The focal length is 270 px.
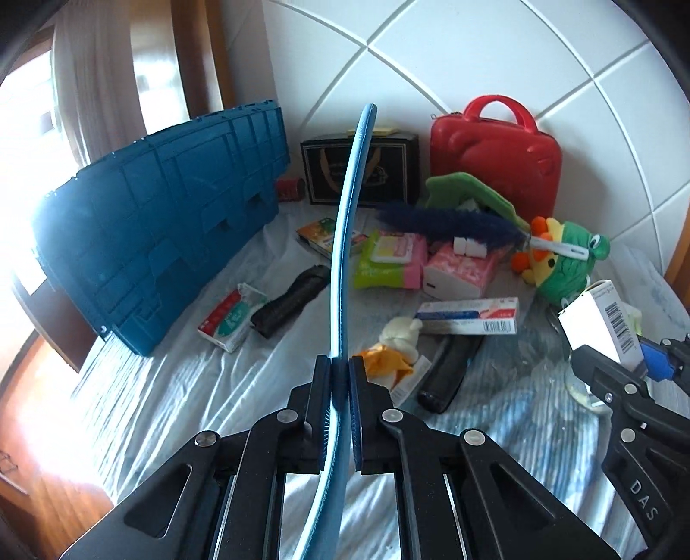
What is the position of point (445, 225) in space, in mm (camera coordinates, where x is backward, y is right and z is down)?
(-396, 170, -111)

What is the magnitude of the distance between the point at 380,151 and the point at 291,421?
583 mm

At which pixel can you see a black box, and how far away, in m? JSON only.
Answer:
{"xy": [394, 172], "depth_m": 0.545}

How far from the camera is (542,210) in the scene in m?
0.422

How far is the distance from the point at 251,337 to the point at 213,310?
0.289ft

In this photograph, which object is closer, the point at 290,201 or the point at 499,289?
the point at 499,289

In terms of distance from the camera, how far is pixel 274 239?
1.835 ft

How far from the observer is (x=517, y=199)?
425 mm

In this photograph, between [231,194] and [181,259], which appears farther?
[231,194]

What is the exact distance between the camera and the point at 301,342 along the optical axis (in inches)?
13.30

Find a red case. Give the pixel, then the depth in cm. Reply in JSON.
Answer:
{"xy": [495, 150], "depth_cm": 39.1}

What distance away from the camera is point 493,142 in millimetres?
386

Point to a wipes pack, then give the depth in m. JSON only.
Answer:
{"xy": [383, 258], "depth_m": 0.400}

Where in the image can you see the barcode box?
[604, 323]

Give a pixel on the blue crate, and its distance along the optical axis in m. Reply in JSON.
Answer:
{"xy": [164, 241], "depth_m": 0.312}

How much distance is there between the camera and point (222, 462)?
54 millimetres

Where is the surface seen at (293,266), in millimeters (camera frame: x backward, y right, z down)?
(-470, -84, -50)

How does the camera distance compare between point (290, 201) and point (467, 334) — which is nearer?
point (467, 334)

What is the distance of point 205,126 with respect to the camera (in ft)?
1.087

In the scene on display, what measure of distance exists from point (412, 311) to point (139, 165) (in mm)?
429

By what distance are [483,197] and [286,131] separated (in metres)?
0.622

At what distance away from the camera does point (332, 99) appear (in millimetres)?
587

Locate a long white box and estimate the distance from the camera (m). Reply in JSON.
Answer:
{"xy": [469, 316], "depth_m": 0.274}
